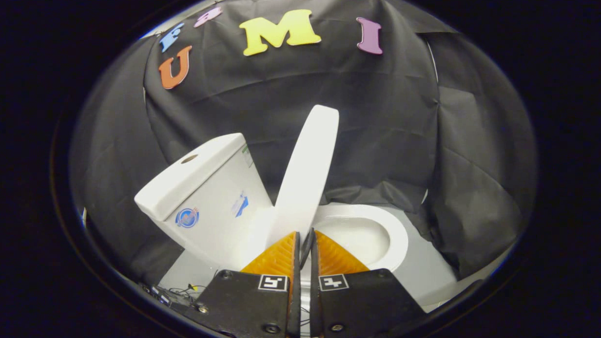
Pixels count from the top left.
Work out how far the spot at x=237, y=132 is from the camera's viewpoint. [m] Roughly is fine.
0.90 m
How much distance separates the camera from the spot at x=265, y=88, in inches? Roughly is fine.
29 in
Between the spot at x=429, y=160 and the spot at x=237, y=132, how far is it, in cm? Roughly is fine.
121 cm
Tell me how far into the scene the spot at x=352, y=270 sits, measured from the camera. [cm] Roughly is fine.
7 cm
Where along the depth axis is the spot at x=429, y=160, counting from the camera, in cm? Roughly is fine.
72 cm
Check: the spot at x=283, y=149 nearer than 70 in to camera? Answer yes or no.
yes
